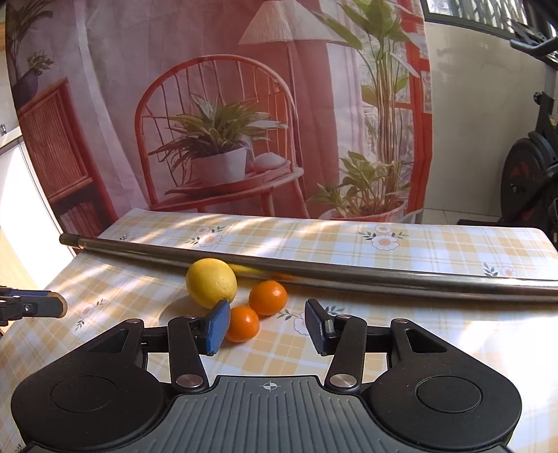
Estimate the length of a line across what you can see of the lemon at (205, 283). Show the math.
Actual size ≈ 5.5 cm
Edges: (187, 289), (234, 274)
Size in pixels = sqrt((234 - 187)^2 + (289 - 274)^2) = 49 px
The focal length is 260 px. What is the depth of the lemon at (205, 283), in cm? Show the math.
Depth = focal length * actual size / size in pixels = 260 * 5.5 / 49 = 29.2 cm
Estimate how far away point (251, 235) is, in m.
0.411
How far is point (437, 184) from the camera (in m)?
1.087
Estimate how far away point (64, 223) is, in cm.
59.5
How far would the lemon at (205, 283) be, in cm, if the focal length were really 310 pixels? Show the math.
Depth = focal length * actual size / size in pixels = 310 * 5.5 / 49 = 34.8 cm
